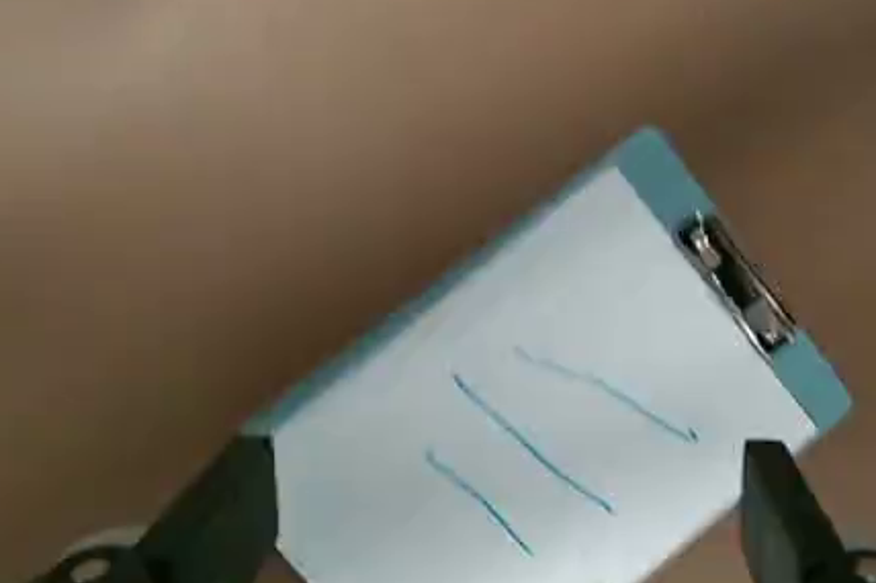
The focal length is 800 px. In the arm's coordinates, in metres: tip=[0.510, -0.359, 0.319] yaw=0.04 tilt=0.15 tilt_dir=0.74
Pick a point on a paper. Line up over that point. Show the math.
Paper: at (535, 449)
Going straight down, the gripper lands at: (488, 264)
Error right in the image: about 0.028 m
Error up in the image: about -0.112 m
Image right, in the arm's axes = (cos(yaw), sin(yaw)) = (cos(0.04), sin(0.04)) = (0.999, 0.040)
Image up, in the arm's axes = (-sin(yaw), cos(yaw)) = (-0.040, 0.999)
Move = error right * image right + error up * image up = 0.028 * (0.999, 0.040) + (-0.112) * (-0.040, 0.999) = (0.032, -0.111) m
Goal = tip + move = (0.510, -0.359) + (0.032, -0.111) = (0.542, -0.470) m
Distance to move = sqrt(0.032^2 + (-0.111)^2) = 0.116 m
Lined up before the move (within 0.02 m)? 0.116 >= 0.02, so no
